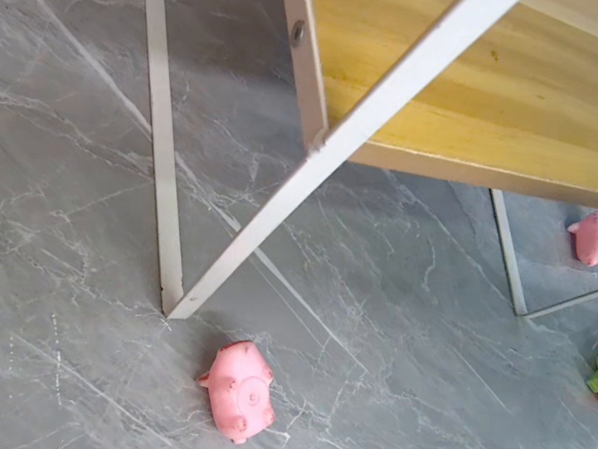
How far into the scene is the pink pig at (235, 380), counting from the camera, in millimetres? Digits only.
272
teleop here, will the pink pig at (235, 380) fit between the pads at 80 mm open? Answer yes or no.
Yes
